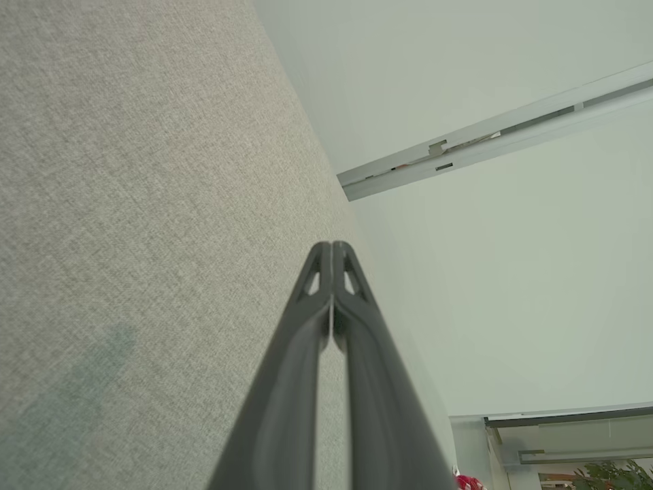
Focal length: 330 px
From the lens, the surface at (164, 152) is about 176 mm away.
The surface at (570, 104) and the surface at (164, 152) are 685 mm apart.
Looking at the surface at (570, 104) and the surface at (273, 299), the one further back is the surface at (570, 104).
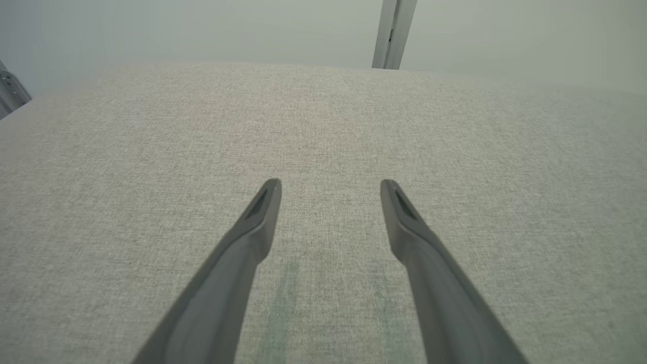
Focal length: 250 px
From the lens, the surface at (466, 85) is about 321 mm away.
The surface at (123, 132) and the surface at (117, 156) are 35 mm apart.
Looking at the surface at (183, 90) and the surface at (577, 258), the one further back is the surface at (183, 90).
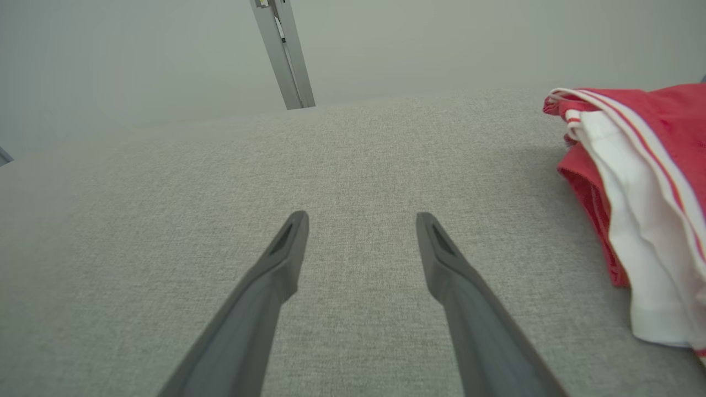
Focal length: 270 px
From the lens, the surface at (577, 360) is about 116 mm away.
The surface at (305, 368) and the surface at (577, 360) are 125 mm apart.
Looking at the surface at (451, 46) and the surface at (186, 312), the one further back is the surface at (451, 46).
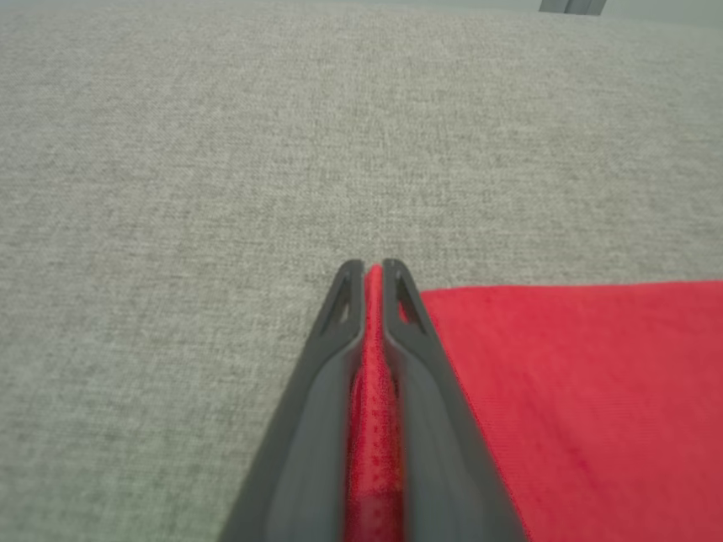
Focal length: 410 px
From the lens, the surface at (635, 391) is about 84 mm away.
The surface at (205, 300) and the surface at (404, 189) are 60 mm apart.
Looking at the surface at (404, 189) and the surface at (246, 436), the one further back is the surface at (404, 189).
